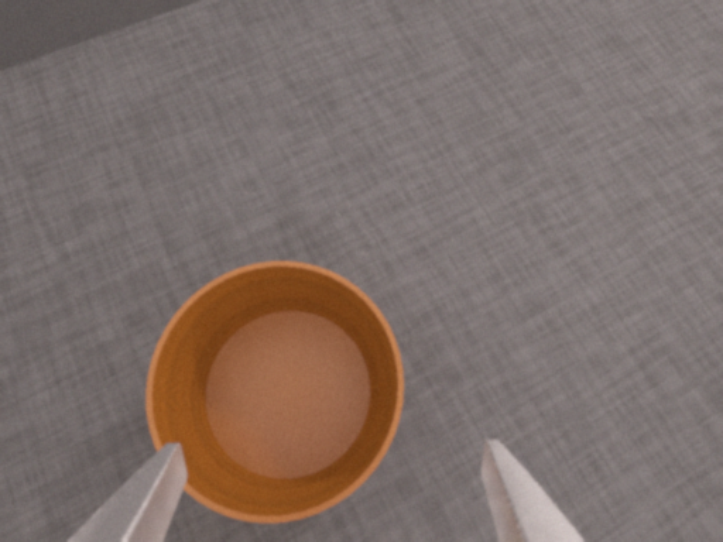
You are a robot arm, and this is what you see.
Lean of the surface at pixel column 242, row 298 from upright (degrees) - 11 degrees
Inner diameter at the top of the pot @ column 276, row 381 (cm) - 10.4 centimeters
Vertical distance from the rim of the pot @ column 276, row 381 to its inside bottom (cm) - 5.0 centimeters
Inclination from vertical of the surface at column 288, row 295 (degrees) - 12 degrees
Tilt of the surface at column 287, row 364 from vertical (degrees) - 90 degrees
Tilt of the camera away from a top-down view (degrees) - 18 degrees
